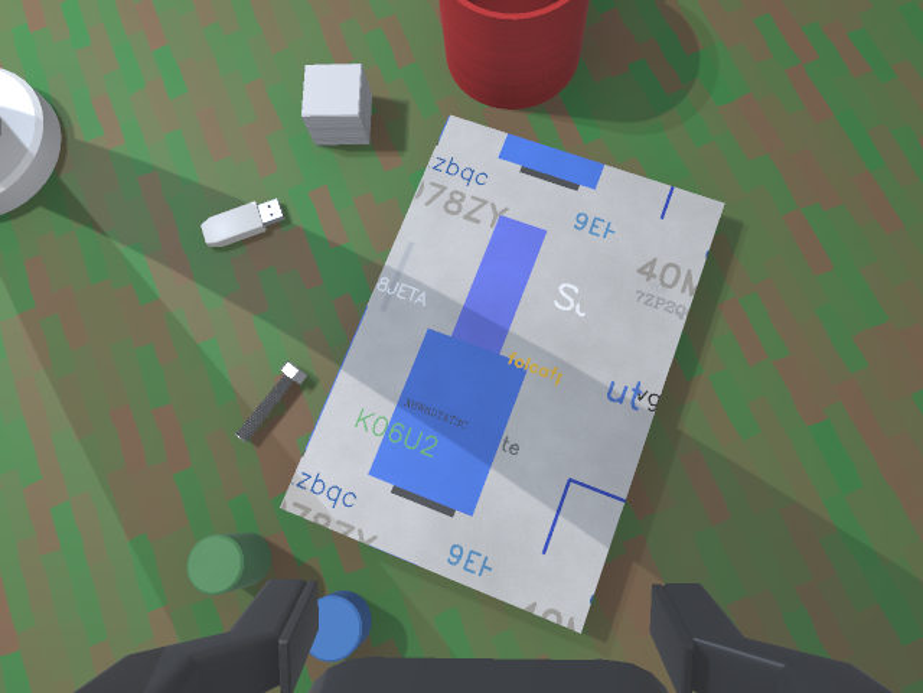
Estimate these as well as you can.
The lateral shift required before the jaws line up with the cube is 0.078 m to the left.
The gap between the jaw tips and the plug is about 0.298 m.
Depth aside, aligning with the cylinder at (341,625) needs a move of 0.064 m to the left and 0.094 m down.
